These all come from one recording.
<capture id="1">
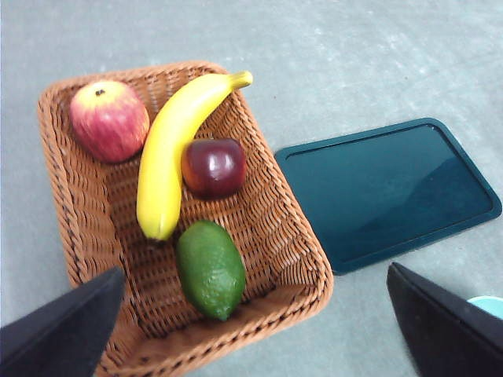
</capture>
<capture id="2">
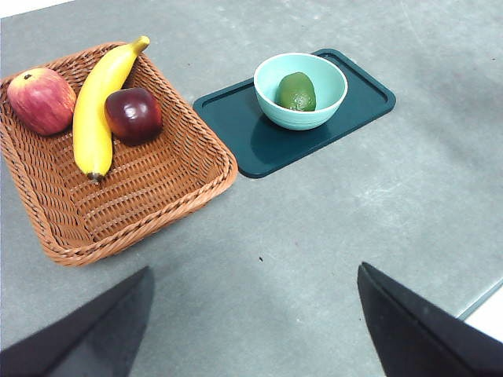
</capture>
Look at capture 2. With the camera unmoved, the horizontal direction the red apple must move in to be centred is right.
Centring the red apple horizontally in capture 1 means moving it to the right.
